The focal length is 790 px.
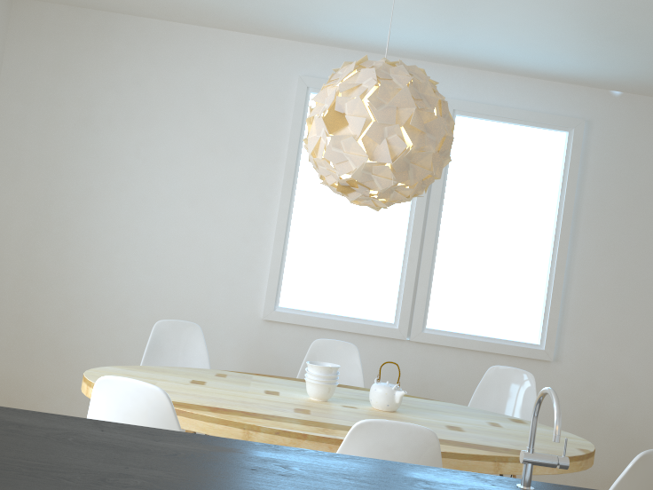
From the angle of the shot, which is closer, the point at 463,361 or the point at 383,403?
the point at 383,403

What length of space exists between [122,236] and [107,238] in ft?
0.31

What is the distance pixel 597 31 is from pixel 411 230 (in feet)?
5.47

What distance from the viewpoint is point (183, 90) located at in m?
5.02

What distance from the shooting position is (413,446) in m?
2.36

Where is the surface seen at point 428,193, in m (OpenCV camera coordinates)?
(0.66, -0.33, 5.09)

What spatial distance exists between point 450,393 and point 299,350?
39.8 inches

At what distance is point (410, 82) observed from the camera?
3.11 m

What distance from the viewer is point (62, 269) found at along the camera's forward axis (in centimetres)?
498

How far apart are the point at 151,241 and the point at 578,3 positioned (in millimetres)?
2880

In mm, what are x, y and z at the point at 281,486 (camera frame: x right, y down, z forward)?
(-78, 418, 1375)

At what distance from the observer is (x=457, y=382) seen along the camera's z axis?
16.7ft

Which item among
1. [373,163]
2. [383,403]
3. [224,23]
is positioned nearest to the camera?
[373,163]

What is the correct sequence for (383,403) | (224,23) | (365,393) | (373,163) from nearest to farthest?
(373,163) < (383,403) < (365,393) < (224,23)

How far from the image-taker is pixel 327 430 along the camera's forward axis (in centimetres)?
288

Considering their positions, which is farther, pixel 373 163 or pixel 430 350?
pixel 430 350

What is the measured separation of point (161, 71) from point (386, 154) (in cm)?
247

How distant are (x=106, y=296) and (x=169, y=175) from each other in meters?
0.86

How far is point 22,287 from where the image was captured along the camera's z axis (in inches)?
195

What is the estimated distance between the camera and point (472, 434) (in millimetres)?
3212

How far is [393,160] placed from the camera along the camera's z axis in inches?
121

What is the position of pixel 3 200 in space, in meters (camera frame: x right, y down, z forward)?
(-2.05, -0.29, 4.97)
